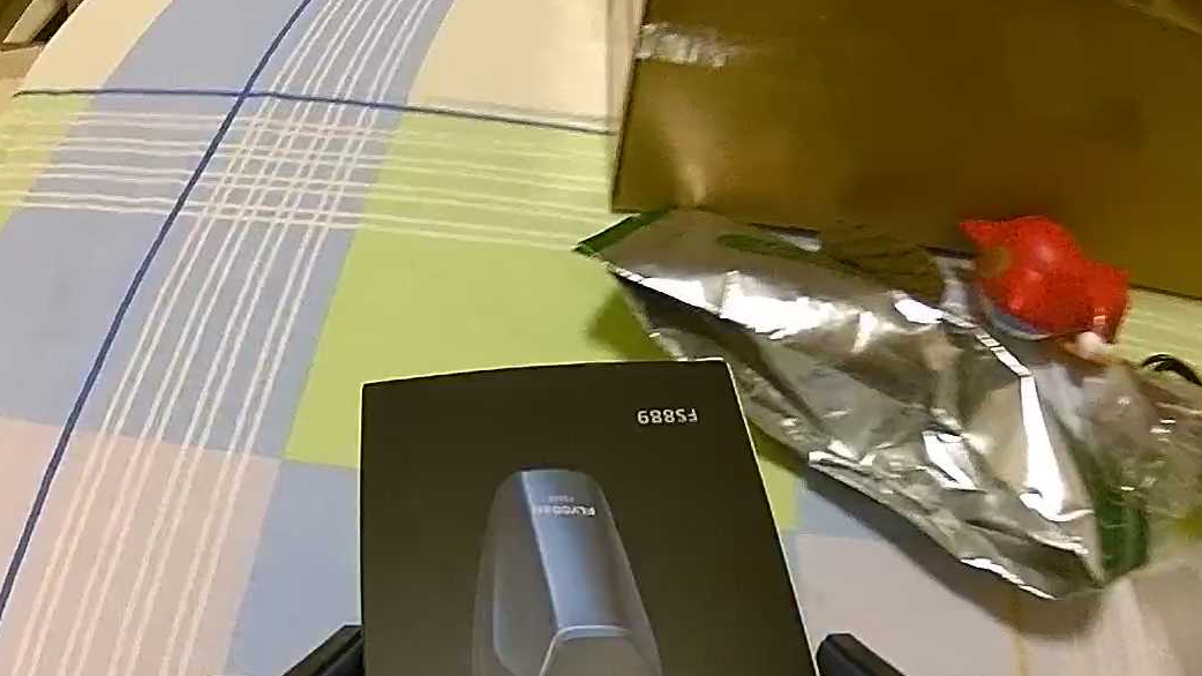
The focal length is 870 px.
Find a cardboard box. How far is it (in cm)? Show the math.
Location: (587, 651)
Edges: (366, 638), (797, 614)
Apparent span = √((797 − 366)² + (638 − 614)²) = 432 px
Actual span ≈ 7.5 cm
Distance = focal length × actual span ÷ apparent span = 870 × 7.5 ÷ 432 = 15.1 cm
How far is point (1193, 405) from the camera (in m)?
0.22
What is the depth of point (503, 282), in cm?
28.3
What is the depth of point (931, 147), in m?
0.28
